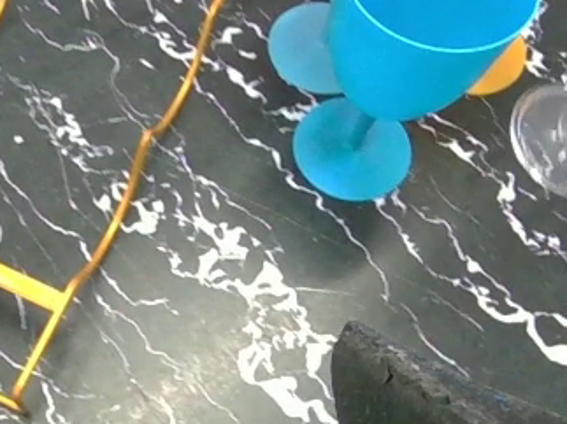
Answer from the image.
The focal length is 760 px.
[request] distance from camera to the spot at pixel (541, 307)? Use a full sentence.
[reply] The spot at pixel (541, 307) appears at a camera distance of 48.6 cm.
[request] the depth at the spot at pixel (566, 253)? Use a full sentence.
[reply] The spot at pixel (566, 253) sits 50.4 cm from the camera.
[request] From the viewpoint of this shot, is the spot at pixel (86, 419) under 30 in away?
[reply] Yep.
